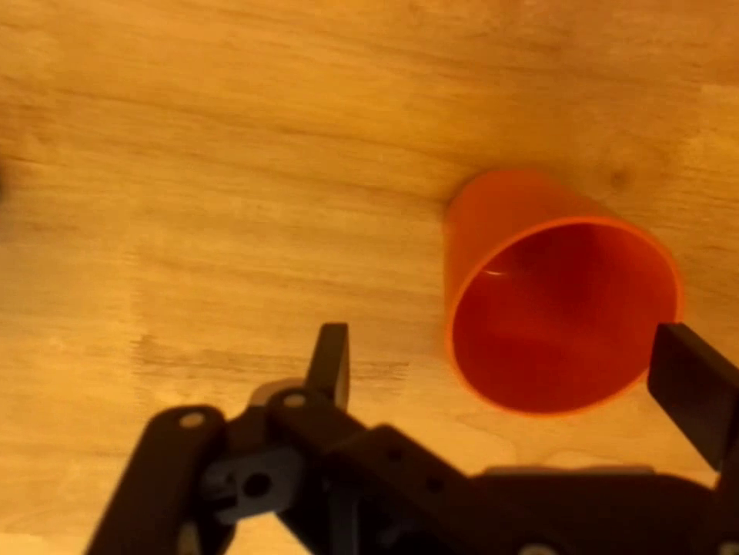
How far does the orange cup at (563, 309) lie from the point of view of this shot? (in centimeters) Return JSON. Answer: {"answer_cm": 21.8}
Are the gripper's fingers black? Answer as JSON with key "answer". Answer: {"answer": "yes"}
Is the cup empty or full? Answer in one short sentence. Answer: The cup is empty.
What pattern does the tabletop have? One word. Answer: Woodgrain
